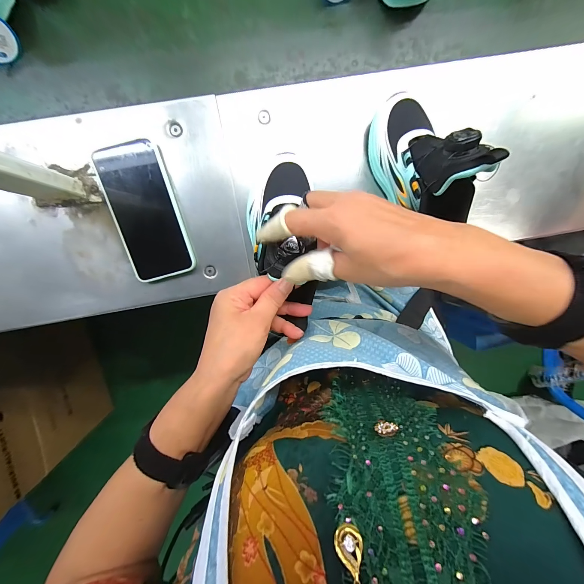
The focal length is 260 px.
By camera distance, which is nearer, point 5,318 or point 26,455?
point 5,318

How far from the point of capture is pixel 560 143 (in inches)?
13.76

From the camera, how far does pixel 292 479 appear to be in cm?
13.6

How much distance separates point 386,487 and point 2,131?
51.0 centimetres

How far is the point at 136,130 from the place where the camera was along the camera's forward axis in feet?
1.029

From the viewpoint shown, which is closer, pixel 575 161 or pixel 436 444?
pixel 436 444

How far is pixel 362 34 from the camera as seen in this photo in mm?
333

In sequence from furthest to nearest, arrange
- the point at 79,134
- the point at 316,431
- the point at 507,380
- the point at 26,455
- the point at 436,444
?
the point at 507,380
the point at 26,455
the point at 79,134
the point at 316,431
the point at 436,444

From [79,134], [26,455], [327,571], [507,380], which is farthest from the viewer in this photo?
[507,380]

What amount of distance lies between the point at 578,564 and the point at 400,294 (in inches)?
12.25

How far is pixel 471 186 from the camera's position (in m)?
0.269

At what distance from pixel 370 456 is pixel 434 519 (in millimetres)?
35

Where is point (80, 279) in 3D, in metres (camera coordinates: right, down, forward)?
(-0.275, -0.016, 0.341)

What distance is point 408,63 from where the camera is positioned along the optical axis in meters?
0.342

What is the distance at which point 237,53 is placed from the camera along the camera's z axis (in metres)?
0.330

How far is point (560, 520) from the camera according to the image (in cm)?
10.6

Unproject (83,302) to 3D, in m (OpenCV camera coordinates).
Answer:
(-0.275, 0.014, 0.347)

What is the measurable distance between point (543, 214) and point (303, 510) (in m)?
0.485

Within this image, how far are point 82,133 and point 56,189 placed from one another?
3.20 inches

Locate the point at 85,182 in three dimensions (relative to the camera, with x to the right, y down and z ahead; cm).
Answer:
(-24.9, -13.2, 31.6)

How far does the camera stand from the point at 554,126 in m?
0.344

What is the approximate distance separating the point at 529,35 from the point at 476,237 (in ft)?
1.301

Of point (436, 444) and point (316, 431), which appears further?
point (316, 431)
